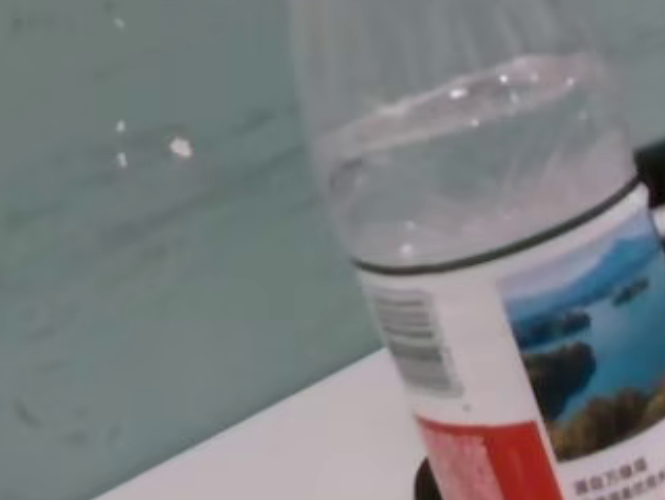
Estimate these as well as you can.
The spot at 640,84 or the spot at 461,99, farther from camera?
=> The spot at 640,84
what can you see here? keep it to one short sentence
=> a clear plastic bottle with a printed label, a greenish surface with a white area beside it, and some dark bits near the edges.
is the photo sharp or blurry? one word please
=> blurry
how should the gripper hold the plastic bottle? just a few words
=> gently, so it doesn't get crushed
